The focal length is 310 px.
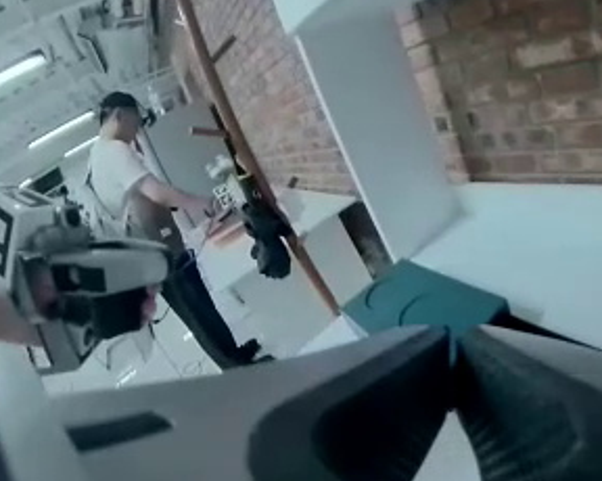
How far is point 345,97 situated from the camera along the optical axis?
555 millimetres

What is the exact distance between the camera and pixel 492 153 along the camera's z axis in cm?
61.7

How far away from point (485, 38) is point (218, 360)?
1.714 m

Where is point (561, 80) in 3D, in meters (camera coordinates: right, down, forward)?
(0.440, -0.281, 0.376)

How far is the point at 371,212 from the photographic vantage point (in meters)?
0.630

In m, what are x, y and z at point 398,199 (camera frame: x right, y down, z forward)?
(0.198, -0.083, 0.645)

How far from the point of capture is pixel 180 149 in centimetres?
236.9

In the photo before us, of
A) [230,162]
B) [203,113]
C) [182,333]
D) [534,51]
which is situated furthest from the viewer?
[182,333]

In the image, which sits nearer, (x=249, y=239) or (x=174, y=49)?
(x=249, y=239)

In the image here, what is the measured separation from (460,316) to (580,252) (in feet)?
0.850

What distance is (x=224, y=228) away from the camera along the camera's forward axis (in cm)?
178.9

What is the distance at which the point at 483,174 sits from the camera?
68.0 centimetres

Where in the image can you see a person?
(128, 189)

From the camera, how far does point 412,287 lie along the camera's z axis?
495mm

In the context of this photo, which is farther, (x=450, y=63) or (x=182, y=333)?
(x=182, y=333)

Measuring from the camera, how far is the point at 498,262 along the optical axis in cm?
50.9

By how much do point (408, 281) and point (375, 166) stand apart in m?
0.239

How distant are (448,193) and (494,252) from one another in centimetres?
22.1
